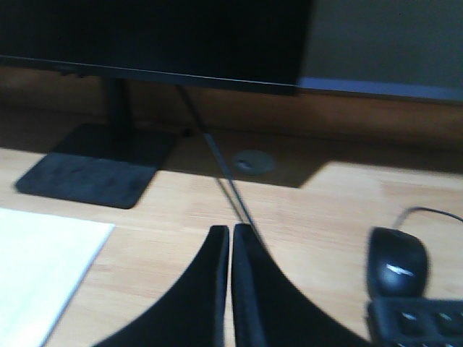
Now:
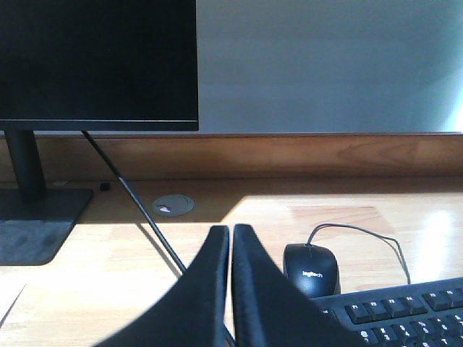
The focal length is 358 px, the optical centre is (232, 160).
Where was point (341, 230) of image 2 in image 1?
[436, 216]
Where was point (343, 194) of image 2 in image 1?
[445, 173]
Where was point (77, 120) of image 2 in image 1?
[169, 73]
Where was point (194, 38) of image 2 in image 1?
out of view
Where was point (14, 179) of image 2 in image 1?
[105, 115]
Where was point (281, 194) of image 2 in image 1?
[371, 164]
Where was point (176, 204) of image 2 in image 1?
[256, 162]
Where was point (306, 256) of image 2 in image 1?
[395, 249]
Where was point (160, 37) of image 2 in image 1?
out of view
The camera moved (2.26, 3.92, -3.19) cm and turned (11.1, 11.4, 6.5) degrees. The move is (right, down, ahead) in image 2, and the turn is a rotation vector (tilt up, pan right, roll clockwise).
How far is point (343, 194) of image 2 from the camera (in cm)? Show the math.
In image 1: (445, 173)
Lens distortion: small
Without the rotation = (445, 173) rotated by (-11.1, -11.4, -6.5) degrees = (365, 221)
Shift in y = 221 - 194 = 27 px
Pixels from centre = 221 - 160 = 61 px
Depth = (focal length · move down - pixels from centre · move ahead) / shift = (358 · 3.92 - 61 · (-3.19)) / 27 = (1403.36 - (-194.59)) / 27 = 1597.95 / 27 = 59.2 cm
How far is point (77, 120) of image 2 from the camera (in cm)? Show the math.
In image 1: (169, 73)
Lens distortion: small
Without the rotation = (169, 73) rotated by (-11.1, -11.4, -6.5) degrees = (89, 153)
Shift in y = 153 - 120 = 33 px
Pixels from centre = 153 - 160 = -7 px
Depth = (focal length · move down - pixels from centre · move ahead) / shift = (358 · 3.92 - (-7) · (-3.19)) / 33 = (1403.36 - 22.33) / 33 = 1381.03 / 33 = 41.8 cm
